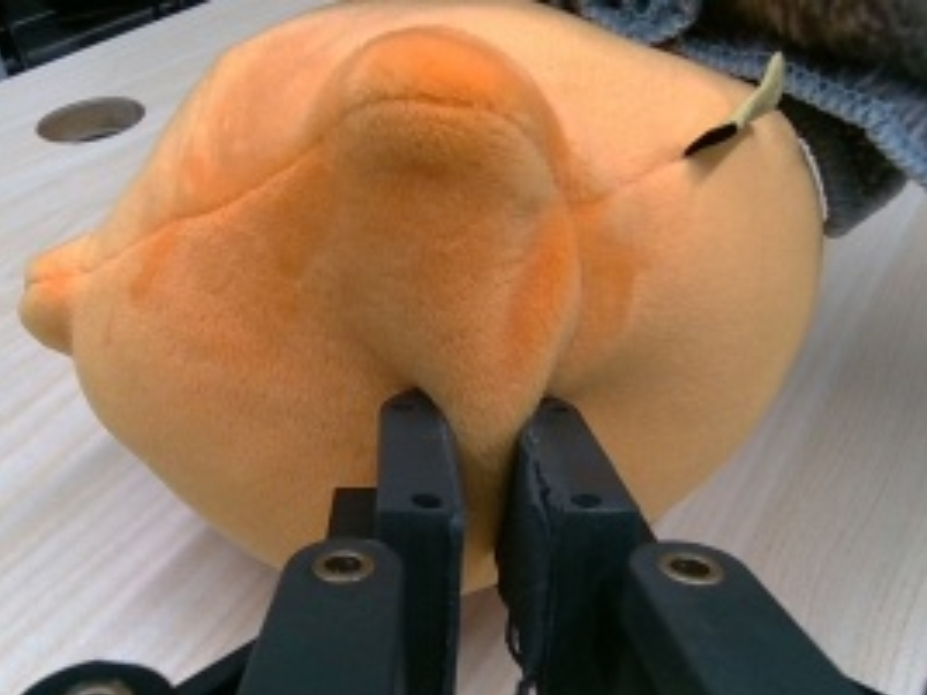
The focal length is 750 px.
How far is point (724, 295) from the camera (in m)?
0.103
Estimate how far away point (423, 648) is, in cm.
7.8
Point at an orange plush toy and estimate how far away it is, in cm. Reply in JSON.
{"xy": [437, 261], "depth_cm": 9.0}
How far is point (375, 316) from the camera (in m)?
0.095
